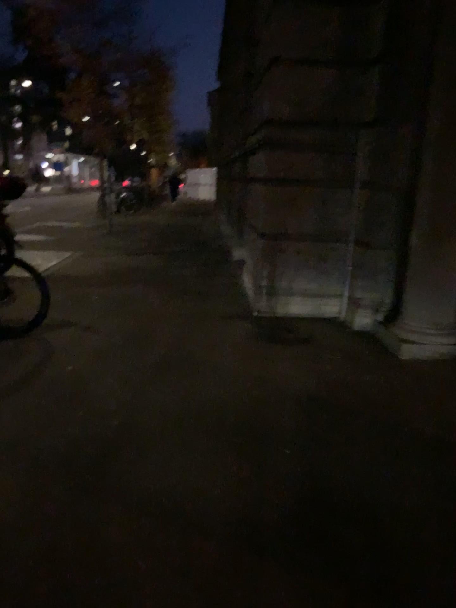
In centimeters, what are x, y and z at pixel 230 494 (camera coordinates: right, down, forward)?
(1, 84, 217)

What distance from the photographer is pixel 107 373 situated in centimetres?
336

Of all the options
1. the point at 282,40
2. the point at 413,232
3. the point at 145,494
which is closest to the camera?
the point at 145,494

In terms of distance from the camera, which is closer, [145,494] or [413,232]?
[145,494]

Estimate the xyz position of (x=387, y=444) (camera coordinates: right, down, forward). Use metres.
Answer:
(0.82, 0.76, 2.62)

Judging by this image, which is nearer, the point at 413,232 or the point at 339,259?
the point at 413,232

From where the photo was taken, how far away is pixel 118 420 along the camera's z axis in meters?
2.74

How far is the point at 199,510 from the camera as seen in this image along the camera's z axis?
80.7 inches

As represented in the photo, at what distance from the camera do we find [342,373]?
11.7 ft

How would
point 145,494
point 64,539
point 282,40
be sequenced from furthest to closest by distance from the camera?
point 282,40 > point 145,494 > point 64,539

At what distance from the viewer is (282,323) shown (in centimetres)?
469

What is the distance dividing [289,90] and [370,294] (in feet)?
6.50

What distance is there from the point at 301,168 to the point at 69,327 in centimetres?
253

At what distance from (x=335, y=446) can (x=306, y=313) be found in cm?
245

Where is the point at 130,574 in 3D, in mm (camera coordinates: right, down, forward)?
(-325, 934, 1715)

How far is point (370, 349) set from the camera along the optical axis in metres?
4.07

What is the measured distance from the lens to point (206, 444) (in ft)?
8.38

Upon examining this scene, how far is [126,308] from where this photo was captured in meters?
4.86

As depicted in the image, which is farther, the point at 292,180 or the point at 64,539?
the point at 292,180

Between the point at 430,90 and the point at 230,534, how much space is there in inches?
132

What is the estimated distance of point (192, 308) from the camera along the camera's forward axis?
16.3 ft

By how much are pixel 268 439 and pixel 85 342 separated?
6.13 ft

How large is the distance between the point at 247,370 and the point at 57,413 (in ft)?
4.32
